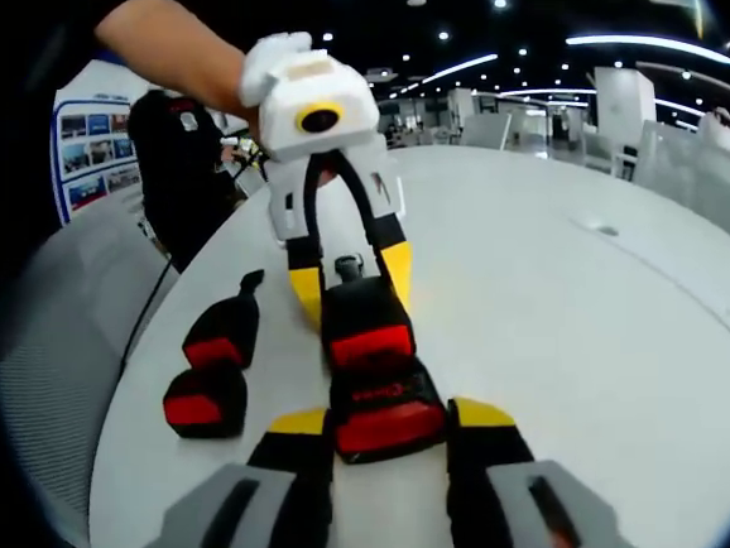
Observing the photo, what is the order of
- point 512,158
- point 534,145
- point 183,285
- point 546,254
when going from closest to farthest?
point 546,254, point 183,285, point 512,158, point 534,145

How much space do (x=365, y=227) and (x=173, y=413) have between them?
17.5cm

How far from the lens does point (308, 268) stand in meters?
0.175

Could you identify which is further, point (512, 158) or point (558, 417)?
point (512, 158)

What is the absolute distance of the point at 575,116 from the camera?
3.521 meters

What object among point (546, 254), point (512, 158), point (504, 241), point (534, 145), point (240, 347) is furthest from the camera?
point (534, 145)

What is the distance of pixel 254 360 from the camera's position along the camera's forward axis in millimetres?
174

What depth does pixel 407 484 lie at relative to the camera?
0.088 meters

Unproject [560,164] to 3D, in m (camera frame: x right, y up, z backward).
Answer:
(0.689, 0.408, -0.710)

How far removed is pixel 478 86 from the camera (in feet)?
15.480

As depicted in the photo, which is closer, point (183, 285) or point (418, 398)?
point (418, 398)

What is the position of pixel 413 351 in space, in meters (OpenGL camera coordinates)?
(0.027, -0.043, -0.141)

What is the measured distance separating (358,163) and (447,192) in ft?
1.135

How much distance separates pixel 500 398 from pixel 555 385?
0.034 metres

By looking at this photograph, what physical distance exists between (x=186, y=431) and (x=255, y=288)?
17.5 cm

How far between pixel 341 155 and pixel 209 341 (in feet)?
0.496

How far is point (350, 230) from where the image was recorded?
1.192ft

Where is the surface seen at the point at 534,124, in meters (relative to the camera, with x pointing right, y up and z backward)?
(3.657, 3.400, -4.327)

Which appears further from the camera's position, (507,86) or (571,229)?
(507,86)

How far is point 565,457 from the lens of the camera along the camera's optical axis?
7.4 centimetres

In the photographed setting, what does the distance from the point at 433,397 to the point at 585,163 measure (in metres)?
3.224

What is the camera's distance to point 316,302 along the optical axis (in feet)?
0.579

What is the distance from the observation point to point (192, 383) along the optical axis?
0.400 ft
